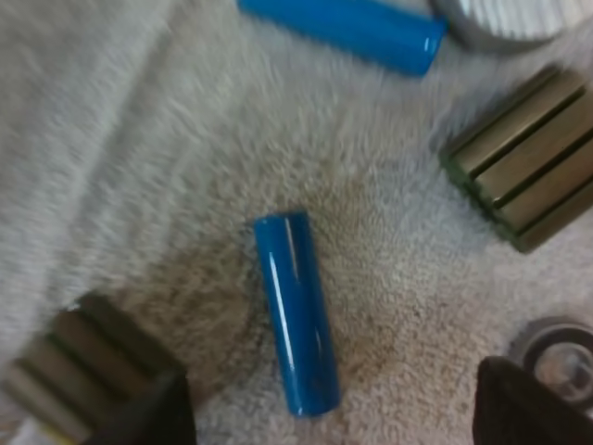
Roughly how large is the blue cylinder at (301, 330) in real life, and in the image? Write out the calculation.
Real size ≈ 6.1 cm
Endpoints: (279, 214), (317, 415)
Size in pixels = sqrt((317 - 279)^2 + (415 - 214)^2) = 205 px
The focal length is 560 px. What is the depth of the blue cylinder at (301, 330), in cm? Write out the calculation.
Depth = focal length * real size / size in pixels = 560 * 6.1 / 205 = 16.7 cm
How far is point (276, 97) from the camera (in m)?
0.179
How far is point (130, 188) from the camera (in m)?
0.183
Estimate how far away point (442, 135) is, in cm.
17.6
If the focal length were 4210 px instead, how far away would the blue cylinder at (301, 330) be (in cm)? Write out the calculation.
Depth = focal length * real size / size in pixels = 4210 * 6.1 / 205 = 125.3 cm
